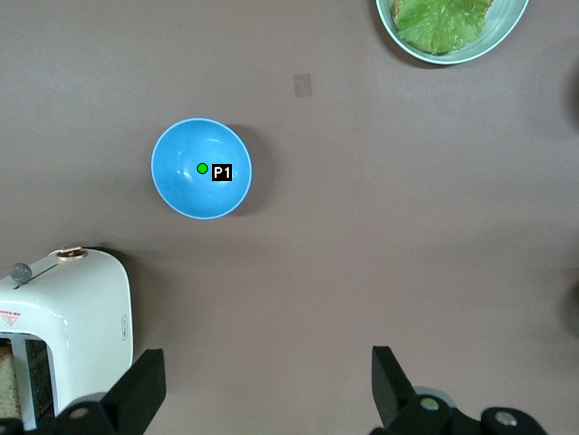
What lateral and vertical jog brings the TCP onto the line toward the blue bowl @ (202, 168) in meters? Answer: Go 0.12 m to the left and 0.11 m up.
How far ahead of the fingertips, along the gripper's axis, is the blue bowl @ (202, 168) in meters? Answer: Roughly 0.36 m.
